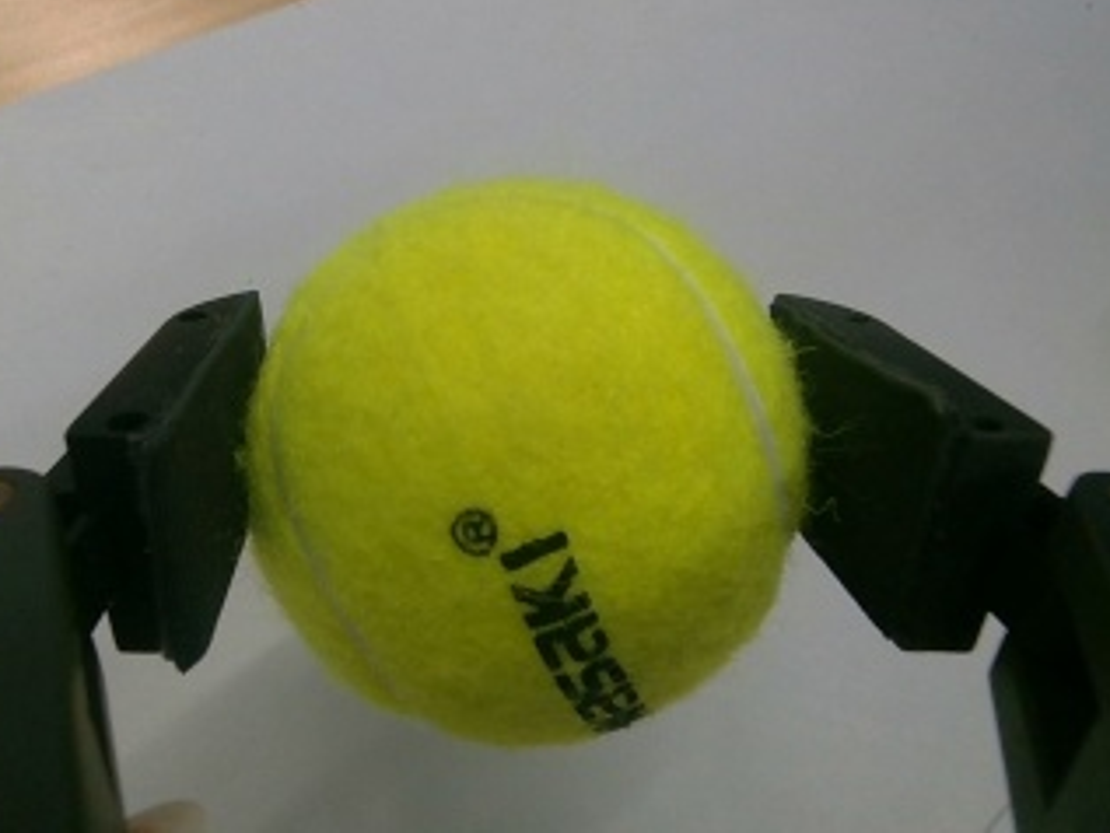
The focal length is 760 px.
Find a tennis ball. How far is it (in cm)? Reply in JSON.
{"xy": [523, 460], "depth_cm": 7.6}
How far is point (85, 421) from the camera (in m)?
0.08
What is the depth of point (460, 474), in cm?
7.7
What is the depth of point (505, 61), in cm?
25.3
